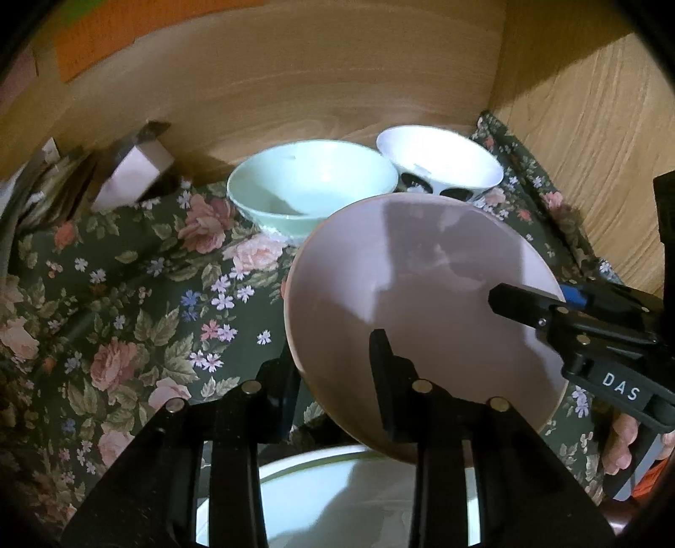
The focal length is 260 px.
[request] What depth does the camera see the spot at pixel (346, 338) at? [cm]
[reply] Close to 13.1 cm.
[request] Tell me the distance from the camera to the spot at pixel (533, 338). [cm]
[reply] Somewhere near 12.0 cm.
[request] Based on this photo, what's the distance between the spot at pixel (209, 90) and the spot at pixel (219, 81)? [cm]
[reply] That's roughly 1.3 cm.
